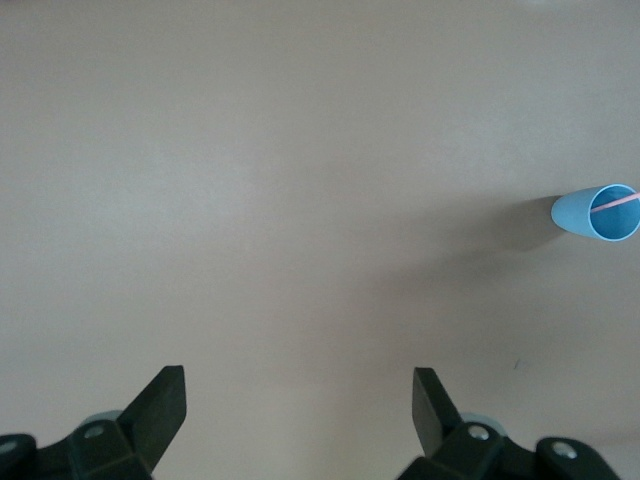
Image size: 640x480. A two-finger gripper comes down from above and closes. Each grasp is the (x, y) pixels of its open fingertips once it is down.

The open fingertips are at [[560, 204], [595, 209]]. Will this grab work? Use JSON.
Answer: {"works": true}

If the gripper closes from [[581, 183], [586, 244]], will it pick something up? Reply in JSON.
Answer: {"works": true}

